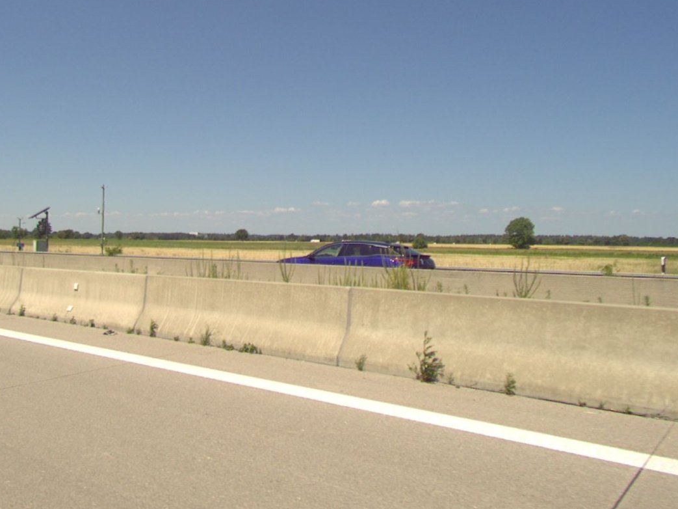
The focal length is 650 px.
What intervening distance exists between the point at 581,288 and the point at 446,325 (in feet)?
7.73

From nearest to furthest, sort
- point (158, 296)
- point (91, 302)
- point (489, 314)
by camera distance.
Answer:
point (489, 314)
point (158, 296)
point (91, 302)

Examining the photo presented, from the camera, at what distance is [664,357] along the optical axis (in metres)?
5.66

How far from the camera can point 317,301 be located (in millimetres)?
7540

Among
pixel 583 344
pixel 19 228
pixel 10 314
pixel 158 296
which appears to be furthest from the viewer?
pixel 19 228

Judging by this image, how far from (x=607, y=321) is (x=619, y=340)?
0.17 meters

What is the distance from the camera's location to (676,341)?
5607mm

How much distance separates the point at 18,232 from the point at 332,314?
54420 mm

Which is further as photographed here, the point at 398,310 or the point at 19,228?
the point at 19,228

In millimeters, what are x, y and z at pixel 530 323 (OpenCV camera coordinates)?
(1705, 604, 6253)

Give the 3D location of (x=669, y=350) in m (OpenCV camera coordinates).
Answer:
(2.58, 0.73, 5.63)

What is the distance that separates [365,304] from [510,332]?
5.07 feet

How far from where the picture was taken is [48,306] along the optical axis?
10.4m

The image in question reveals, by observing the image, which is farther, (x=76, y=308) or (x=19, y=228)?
(x=19, y=228)

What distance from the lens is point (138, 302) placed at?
363 inches

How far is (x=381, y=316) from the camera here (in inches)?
276

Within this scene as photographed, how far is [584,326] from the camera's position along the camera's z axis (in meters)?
5.99

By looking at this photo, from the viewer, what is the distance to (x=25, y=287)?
10933 mm

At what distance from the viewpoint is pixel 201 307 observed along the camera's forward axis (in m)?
8.49

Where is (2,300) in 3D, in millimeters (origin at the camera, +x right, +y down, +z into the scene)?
(-6175, 833, 11253)

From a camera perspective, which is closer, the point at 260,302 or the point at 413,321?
the point at 413,321

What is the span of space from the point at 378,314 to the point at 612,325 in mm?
2208

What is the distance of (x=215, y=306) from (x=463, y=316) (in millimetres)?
3349
